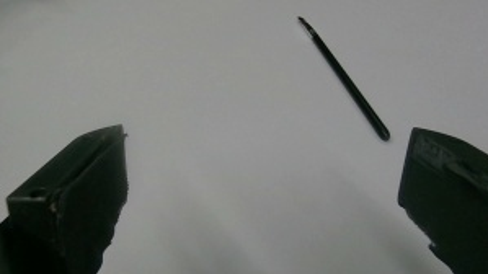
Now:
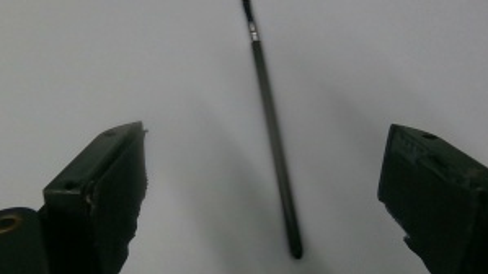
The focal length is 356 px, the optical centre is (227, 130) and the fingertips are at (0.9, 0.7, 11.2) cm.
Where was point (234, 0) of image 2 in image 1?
[291, 19]
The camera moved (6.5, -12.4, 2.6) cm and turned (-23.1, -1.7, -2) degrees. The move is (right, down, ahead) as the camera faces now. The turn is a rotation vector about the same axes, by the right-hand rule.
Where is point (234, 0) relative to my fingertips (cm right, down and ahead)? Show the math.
Same point in image 1: (291, 19)
Lens distortion: small
Without the rotation = (291, 19) rotated by (23.1, 1.7, 2) degrees = (328, -171)
Parallax in y = -171 - 0 = -171 px
Pixels from centre = -171 - 130 = -301 px
Depth = (focal length * move down - pixels from centre * move ahead) / parallax = (356 * (-12.4) - (-301) * 2.6) / (-171) = (-4414.4 - (-782.6)) / (-171) = -3631.8 / (-171) = 21.2 cm
Right of the camera = (x - centre x) * depth / focal length = (234 - 227) * 21.2 / 356 = 0.4 cm
Down from the camera = (y - centre y) * depth / focal length = (0 - 130) * 21.2 / 356 = -7.7 cm
From the fingertips = (right, down, depth) - fingertips = (0.4, -7.7, 21.2) - (0.9, 0.7, 11.2) = (-0.5, -8.4, 10.0) cm
Would closing now pinch that exact spot? no
